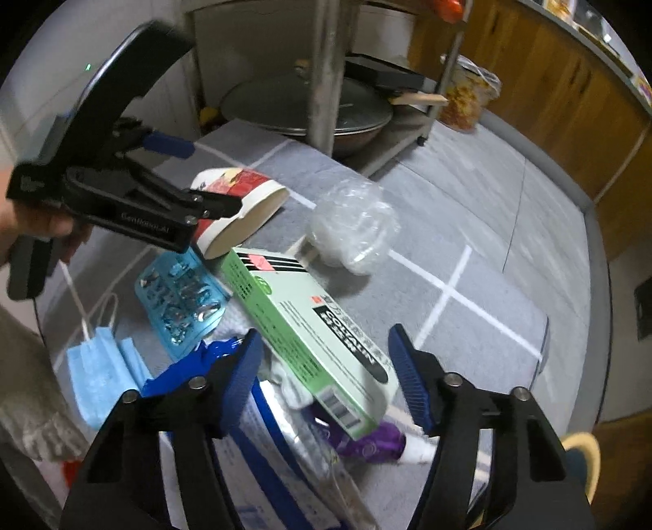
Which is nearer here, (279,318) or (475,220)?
(279,318)

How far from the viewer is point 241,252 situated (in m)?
0.143

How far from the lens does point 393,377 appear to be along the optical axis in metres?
0.148

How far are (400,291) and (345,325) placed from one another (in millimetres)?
70

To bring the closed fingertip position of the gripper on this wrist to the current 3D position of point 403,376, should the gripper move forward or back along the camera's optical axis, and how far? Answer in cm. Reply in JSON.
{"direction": "back", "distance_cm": 3.5}

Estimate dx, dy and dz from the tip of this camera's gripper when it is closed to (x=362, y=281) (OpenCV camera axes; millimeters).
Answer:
(29, -27, 82)

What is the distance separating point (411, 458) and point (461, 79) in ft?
3.550

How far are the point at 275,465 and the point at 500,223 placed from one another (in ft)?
2.515

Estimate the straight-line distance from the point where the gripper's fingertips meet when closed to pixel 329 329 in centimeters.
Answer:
1.5

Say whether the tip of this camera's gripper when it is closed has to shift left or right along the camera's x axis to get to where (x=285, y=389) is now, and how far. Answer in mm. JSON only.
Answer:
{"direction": "left", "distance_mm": 22}

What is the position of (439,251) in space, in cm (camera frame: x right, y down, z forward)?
(11.1, -1.8, 23.0)

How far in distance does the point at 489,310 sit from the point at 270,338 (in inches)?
7.90

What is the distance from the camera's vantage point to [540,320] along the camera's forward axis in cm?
19.8

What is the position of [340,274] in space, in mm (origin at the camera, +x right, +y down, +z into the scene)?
(11, 4, 212)

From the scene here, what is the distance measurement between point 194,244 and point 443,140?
0.916m

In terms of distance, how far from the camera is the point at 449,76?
0.489 m

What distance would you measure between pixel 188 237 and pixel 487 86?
42.20 inches

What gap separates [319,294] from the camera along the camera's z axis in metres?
0.176

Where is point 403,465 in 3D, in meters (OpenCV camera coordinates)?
(0.057, 0.146, 0.139)

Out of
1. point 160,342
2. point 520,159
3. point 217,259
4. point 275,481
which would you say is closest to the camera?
point 275,481

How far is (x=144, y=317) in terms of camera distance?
17.3cm

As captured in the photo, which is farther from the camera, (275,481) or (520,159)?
(520,159)

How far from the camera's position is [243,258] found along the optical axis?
0.140 meters

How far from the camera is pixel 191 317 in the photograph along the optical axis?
0.556 feet

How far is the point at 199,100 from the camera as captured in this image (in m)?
0.396

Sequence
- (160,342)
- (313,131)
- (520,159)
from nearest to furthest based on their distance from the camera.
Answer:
(160,342) → (313,131) → (520,159)

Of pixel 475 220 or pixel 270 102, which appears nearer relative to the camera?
pixel 270 102
